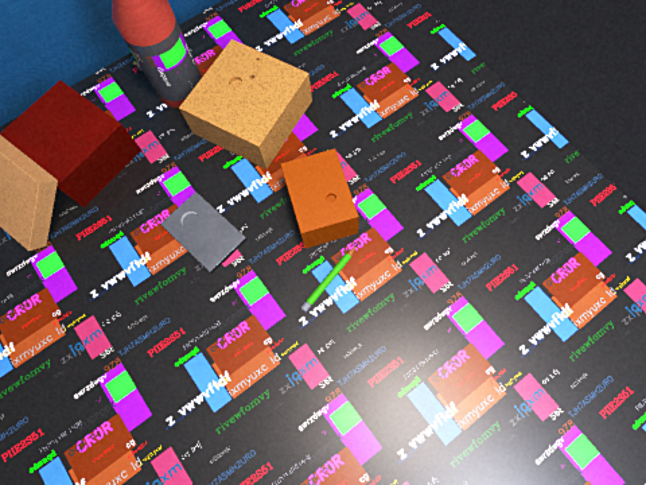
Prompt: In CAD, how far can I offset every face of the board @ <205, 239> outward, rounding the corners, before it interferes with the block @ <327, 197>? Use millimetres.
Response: 61

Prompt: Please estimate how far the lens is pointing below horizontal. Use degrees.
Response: 70

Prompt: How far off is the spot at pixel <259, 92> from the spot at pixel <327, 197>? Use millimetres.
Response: 155

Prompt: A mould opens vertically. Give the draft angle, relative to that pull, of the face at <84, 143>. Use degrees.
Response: 90

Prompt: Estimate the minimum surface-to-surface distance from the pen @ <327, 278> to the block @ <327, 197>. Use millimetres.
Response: 14

